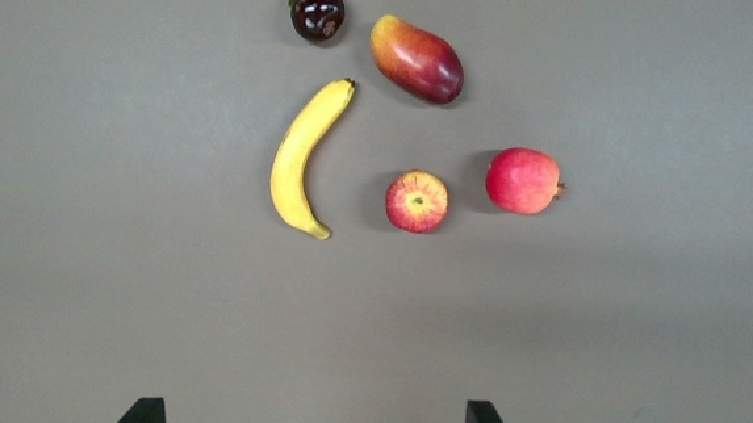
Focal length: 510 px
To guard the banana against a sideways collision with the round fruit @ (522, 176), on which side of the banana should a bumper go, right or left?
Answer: Right
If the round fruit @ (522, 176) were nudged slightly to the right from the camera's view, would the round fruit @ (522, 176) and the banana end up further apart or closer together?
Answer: Further apart
